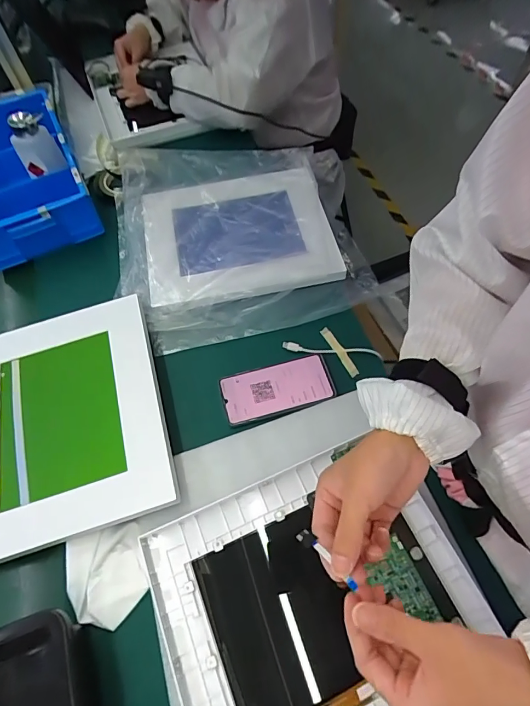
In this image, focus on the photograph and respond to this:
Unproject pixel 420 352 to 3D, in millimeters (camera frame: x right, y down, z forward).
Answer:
(131, -1, 344)

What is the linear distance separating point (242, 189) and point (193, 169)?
0.096 m

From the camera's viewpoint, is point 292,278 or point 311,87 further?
point 311,87

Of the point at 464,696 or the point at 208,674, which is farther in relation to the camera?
the point at 208,674

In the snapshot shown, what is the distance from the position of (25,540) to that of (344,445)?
0.368m

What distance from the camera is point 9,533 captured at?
444 millimetres

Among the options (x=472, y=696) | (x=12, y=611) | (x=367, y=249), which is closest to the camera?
(x=472, y=696)

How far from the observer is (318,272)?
0.616 m

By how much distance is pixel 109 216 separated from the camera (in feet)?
2.420

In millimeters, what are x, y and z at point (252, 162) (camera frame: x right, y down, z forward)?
(-23, -348, 745)

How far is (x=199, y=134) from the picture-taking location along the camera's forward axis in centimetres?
87.3

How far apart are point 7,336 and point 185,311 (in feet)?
0.807

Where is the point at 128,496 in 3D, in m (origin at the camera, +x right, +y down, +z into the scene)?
(-0.153, 0.160, 0.456)

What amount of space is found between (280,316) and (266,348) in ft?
0.176

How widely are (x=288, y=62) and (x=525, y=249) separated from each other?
73.2 cm

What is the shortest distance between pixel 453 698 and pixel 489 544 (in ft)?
0.684

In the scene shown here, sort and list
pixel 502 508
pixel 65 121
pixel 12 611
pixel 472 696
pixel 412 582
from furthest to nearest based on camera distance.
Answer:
pixel 65 121 > pixel 12 611 > pixel 412 582 > pixel 502 508 > pixel 472 696

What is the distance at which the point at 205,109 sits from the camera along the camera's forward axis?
2.511 feet

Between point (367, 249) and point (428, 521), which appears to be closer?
point (428, 521)

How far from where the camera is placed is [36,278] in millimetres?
720

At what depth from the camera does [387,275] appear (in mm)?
1345

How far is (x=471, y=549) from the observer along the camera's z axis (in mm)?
428

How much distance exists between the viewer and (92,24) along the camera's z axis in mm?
1039
